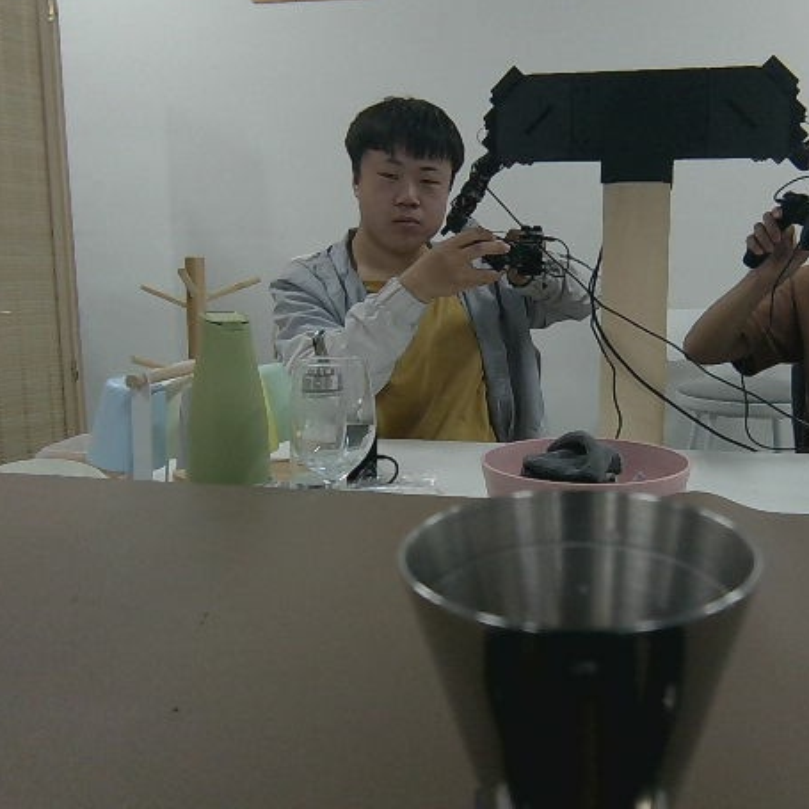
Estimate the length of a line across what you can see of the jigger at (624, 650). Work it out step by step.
Real span ≈ 8.6 cm
Edge pixels: (431, 650), (728, 650)
Span in the image = 728 − 431 = 297 px
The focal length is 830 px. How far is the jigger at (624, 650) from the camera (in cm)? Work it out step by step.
Distance from the camera = focal length × real span / span in the image = 830 × 8.6 / 297 = 24.0 cm
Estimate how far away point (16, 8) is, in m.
1.702
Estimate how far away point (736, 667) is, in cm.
35.6
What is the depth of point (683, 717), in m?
0.233
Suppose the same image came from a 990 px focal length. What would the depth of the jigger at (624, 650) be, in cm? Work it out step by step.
Distance from the camera = focal length × real span / span in the image = 990 × 8.6 / 297 = 28.7 cm
